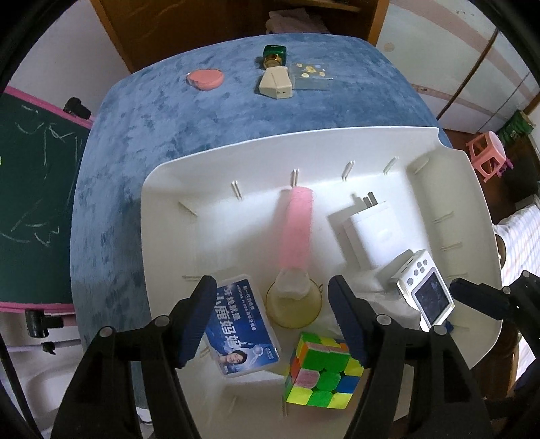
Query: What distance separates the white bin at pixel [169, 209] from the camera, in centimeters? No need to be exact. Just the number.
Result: 17
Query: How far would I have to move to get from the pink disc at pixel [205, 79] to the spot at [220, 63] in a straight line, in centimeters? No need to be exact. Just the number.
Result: 8
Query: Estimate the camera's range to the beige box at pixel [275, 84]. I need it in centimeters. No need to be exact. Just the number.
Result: 24
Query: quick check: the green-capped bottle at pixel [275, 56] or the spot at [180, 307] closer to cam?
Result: spot at [180, 307]
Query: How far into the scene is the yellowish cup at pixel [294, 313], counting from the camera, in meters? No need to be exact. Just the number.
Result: 0.17
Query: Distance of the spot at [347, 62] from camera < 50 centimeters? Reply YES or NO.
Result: YES
